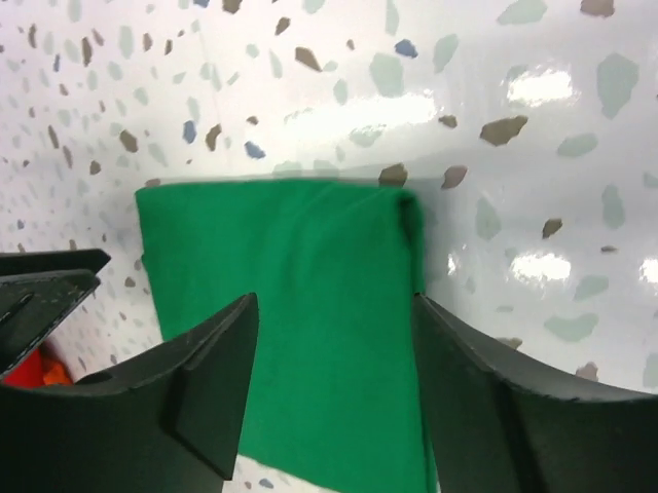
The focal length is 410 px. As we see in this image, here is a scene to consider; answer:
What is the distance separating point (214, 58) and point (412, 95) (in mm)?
127

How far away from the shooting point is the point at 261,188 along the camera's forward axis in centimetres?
24.2

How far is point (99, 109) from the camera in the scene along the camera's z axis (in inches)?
12.30

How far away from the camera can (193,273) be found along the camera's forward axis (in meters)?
0.294

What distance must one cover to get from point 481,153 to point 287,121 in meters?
0.108

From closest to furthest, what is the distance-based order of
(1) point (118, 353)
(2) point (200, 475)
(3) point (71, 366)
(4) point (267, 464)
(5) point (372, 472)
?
(2) point (200, 475)
(5) point (372, 472)
(4) point (267, 464)
(1) point (118, 353)
(3) point (71, 366)

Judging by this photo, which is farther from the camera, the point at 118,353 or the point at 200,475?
the point at 118,353

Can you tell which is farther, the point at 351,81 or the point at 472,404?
the point at 351,81

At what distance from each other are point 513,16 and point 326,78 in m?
0.090

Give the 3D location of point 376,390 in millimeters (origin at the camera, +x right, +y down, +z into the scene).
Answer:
(22, 76, 221)

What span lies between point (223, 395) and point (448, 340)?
0.191 feet

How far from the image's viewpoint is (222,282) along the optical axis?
28.0 cm

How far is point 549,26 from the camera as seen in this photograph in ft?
0.500

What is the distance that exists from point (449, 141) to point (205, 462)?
160 mm

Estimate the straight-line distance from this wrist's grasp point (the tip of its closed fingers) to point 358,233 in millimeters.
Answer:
59

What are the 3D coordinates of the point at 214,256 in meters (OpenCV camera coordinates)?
(-0.084, 0.002, 0.278)

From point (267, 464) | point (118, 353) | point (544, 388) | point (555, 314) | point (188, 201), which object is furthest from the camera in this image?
point (118, 353)

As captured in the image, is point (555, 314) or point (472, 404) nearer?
point (472, 404)

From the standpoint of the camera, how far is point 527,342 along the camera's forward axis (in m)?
0.199

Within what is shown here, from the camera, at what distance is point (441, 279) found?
8.35 inches

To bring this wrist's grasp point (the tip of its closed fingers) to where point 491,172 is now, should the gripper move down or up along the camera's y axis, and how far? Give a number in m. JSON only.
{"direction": "up", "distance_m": 0.054}

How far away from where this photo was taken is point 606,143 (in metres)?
0.156

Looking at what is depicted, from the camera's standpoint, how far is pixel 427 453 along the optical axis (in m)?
0.232

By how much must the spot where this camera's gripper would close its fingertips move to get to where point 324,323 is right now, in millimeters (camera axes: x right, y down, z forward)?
(-6, 22, 80)

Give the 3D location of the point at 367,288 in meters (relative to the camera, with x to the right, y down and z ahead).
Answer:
(0.015, 0.018, 0.204)

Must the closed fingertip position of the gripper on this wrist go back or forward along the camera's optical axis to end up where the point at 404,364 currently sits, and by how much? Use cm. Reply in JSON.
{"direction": "forward", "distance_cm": 5.7}

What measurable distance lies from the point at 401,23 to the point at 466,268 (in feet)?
0.390
